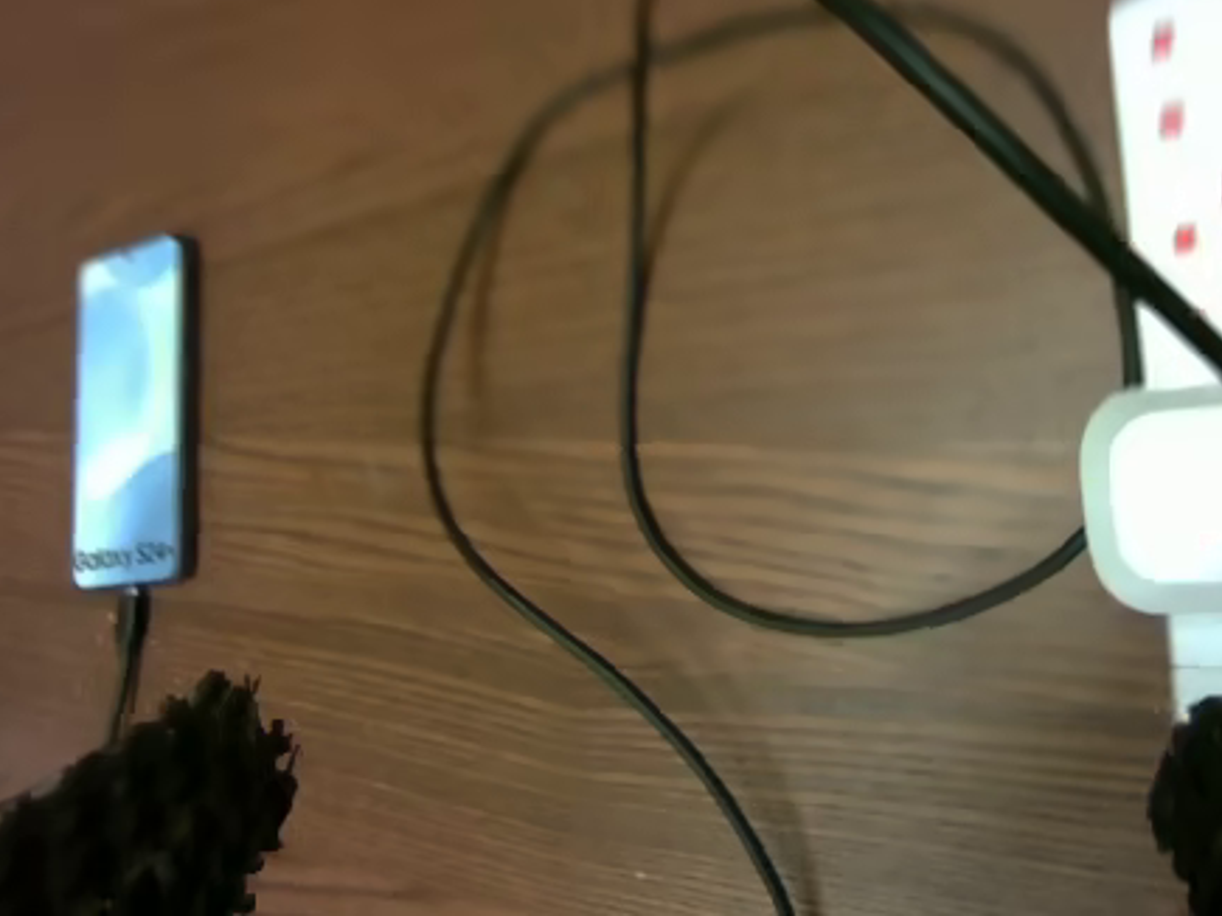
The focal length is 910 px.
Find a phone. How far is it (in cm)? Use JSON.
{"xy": [136, 285], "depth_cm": 42.4}
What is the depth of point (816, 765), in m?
0.278
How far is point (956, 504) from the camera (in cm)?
26.9
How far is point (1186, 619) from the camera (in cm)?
21.7
